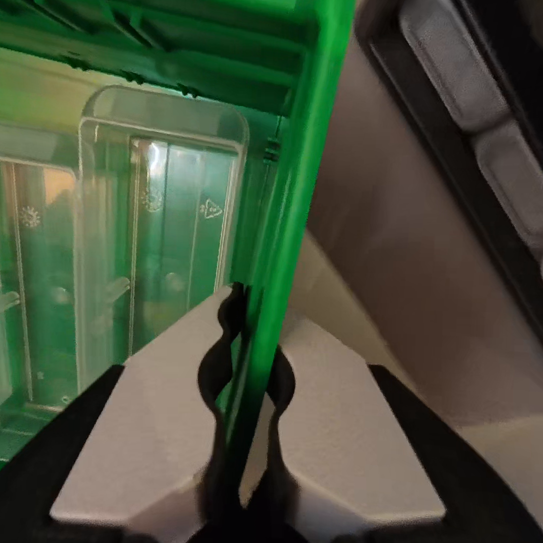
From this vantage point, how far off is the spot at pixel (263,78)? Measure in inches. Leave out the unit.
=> 5.0
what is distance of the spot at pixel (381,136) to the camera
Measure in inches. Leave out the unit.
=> 9.0
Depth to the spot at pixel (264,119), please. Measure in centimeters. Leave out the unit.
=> 17.2
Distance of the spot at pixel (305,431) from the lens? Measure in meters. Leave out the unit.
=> 0.075
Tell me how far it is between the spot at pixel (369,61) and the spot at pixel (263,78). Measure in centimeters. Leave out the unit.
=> 10.9
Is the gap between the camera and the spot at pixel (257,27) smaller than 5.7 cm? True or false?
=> false
